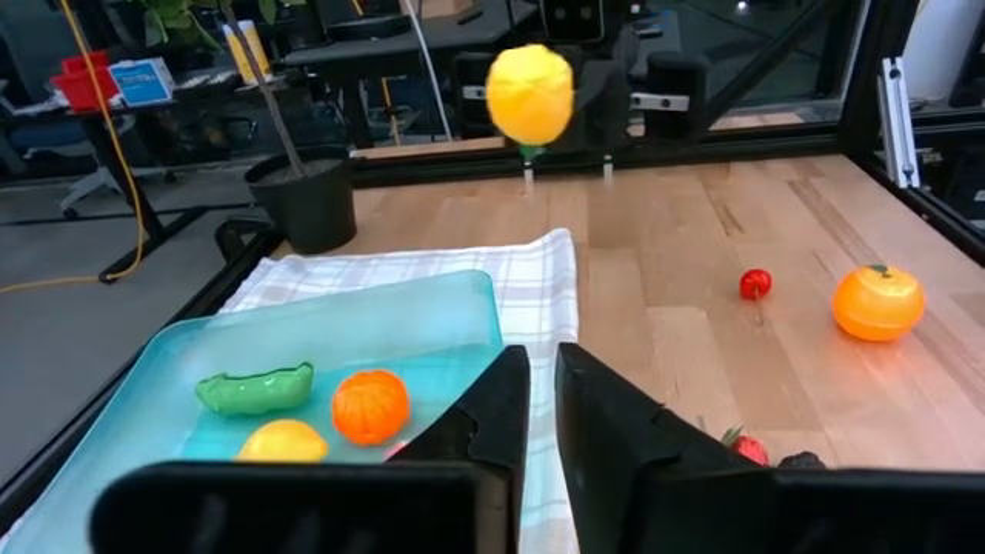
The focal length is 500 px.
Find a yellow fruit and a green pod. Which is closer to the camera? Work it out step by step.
Yellow fruit: pixel (528, 82), depth ≈ 25.2 cm
Green pod: pixel (251, 394), depth ≈ 36.1 cm
Depths: 25.2 < 36.1
Closer: yellow fruit
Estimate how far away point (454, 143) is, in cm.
82.5
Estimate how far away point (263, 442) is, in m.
0.303
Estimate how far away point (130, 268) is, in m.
2.466
